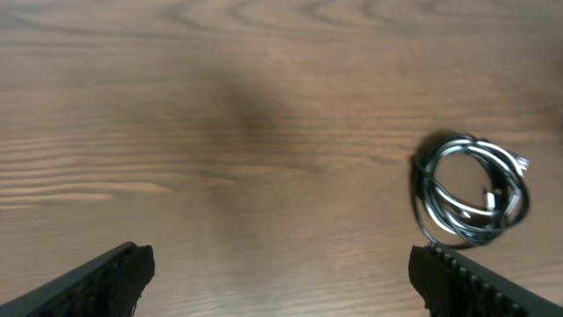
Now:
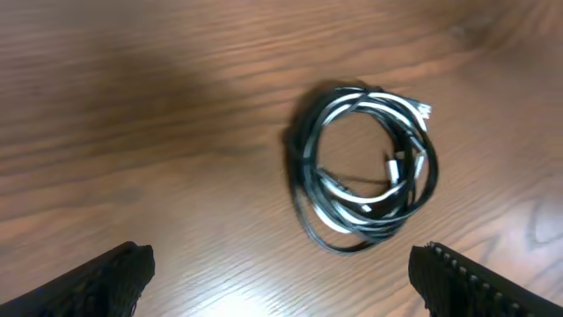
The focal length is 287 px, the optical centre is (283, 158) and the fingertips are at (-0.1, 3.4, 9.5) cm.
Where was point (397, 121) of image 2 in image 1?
[497, 164]
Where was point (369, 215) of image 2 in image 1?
[469, 222]
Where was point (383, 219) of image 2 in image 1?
[479, 228]
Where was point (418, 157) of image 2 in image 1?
[512, 194]
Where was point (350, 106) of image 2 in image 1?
[461, 148]
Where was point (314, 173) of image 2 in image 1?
[431, 182]
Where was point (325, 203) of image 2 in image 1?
[436, 206]
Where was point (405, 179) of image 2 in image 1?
[500, 209]
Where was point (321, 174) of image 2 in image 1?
[436, 183]
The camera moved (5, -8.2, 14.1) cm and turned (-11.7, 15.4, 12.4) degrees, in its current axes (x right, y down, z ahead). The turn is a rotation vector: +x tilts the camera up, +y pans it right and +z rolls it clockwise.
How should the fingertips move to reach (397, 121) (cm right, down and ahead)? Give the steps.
Match in image 1: (497, 164)
Lens distortion: small
Without the rotation = (497, 164) rotated by (11.7, -15.4, -12.4) degrees = (390, 75)
Disparity in y = 75 - 121 = -46 px
Pixels from centre = 75 - 158 = -83 px
Depth = (focal length * move down - pixels from centre * move ahead) / disparity = (287 * (-8.2) - (-83) * 14.1) / (-46) = (-2353.4 - (-1170.3)) / (-46) = -1183.1 / (-46) = 25.7 cm
Right of the camera = (x - centre x) * depth / focal length = (397 - 283) * 25.7 / 287 = 10.2 cm
Down from the camera = (y - centre y) * depth / focal length = (121 - 158) * 25.7 / 287 = -3.3 cm
Offset = (right, down, depth) - fingertips = (10.2, -3.3, 25.7) - (-0.1, 3.4, 9.5) = (10.3, -6.7, 16.2) cm
Between the fingers? no
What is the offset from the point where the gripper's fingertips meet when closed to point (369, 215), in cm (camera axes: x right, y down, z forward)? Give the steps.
Match in image 1: (469, 222)
Lens distortion: small
Without the rotation = (469, 222) rotated by (11.7, -15.4, -12.4) degrees = (375, 130)
Disparity in y = 130 - 215 = -85 px
Pixels from centre = 130 - 158 = -28 px
Depth = (focal length * move down - pixels from centre * move ahead) / disparity = (287 * (-8.2) - (-28) * 14.1) / (-85) = (-2353.4 - (-394.8)) / (-85) = -1958.6 / (-85) = 23.0 cm
Right of the camera = (x - centre x) * depth / focal length = (369 - 283) * 23.0 / 287 = 6.9 cm
Down from the camera = (y - centre y) * depth / focal length = (215 - 158) * 23.0 / 287 = 4.6 cm
Offset = (right, down, depth) - fingertips = (6.9, 4.6, 23.0) - (-0.1, 3.4, 9.5) = (7.0, 1.2, 13.5) cm
Between the fingers? no
